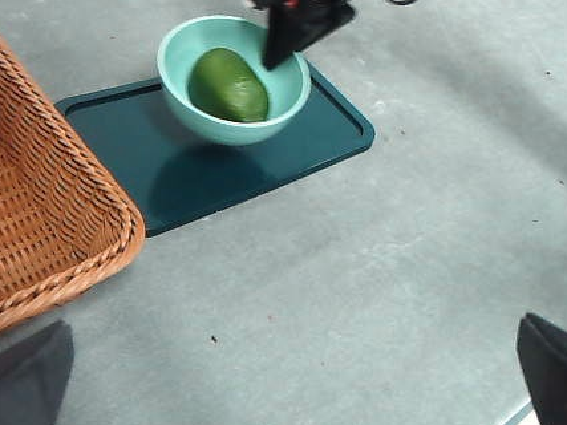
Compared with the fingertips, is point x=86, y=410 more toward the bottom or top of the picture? bottom
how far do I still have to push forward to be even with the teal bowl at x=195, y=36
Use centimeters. 42.4 cm
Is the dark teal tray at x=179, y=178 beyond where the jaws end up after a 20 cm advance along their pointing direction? yes
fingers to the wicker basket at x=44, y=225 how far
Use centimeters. 36.0 cm
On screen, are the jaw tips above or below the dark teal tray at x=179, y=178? below
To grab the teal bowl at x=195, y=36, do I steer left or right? left
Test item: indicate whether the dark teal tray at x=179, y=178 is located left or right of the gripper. left
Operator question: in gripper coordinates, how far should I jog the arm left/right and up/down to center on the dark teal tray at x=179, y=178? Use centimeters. left 10.0 cm; down 9.6 cm
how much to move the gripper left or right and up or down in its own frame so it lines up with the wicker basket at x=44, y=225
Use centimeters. left 18.3 cm; down 10.5 cm
